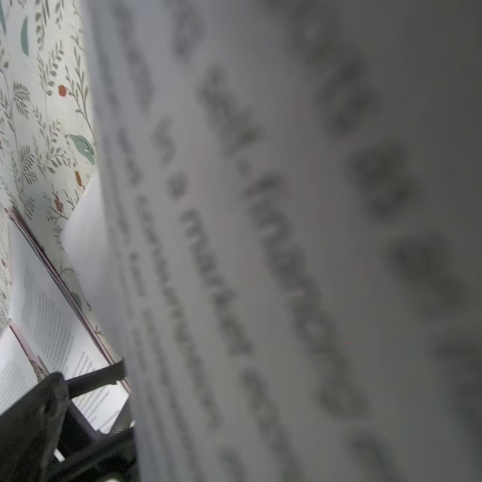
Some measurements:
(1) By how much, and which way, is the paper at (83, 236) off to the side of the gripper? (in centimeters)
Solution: Estimate: 8.7cm to the left.
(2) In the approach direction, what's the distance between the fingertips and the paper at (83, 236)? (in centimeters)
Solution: Roughly 11.9cm ahead of the tips.
